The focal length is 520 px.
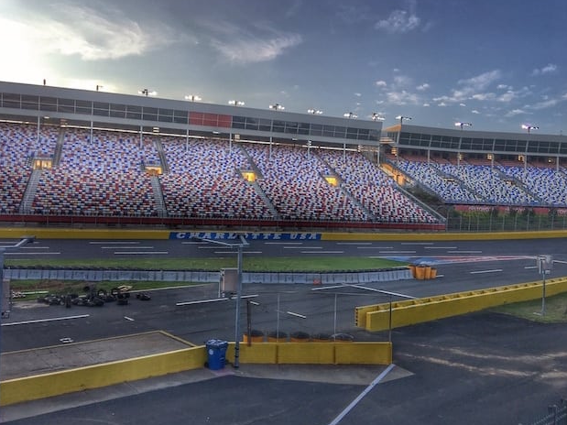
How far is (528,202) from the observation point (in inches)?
2536

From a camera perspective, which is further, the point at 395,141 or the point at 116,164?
the point at 395,141

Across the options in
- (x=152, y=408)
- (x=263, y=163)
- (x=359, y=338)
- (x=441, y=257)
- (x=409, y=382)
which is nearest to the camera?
(x=152, y=408)

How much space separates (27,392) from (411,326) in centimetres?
1373

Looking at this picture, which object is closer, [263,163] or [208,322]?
[208,322]

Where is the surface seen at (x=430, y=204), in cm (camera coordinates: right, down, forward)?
(1672, -89, 5936)

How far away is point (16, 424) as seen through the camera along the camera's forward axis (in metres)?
10.7

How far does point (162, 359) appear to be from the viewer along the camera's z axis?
14.0 metres

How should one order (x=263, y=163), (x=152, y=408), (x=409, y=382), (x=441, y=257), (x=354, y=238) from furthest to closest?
(x=263, y=163) → (x=354, y=238) → (x=441, y=257) → (x=409, y=382) → (x=152, y=408)

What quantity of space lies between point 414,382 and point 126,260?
21.2 metres

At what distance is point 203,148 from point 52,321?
138 feet

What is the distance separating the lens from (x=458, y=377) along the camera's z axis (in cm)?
1467

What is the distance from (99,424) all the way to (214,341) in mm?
4462

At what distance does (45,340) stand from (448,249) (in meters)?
34.9

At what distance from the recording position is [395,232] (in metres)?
51.3

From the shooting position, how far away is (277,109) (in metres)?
66.1

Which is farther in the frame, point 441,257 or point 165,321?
point 441,257

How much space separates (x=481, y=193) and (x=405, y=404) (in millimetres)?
55704

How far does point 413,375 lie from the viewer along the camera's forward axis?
14.8 meters

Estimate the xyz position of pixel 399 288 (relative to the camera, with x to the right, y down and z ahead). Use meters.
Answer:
(6.19, 4.02, 27.91)

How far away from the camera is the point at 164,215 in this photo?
44.4 metres

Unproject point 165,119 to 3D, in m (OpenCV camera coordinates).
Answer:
(-13.47, -10.60, 59.68)

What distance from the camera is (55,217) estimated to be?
133ft
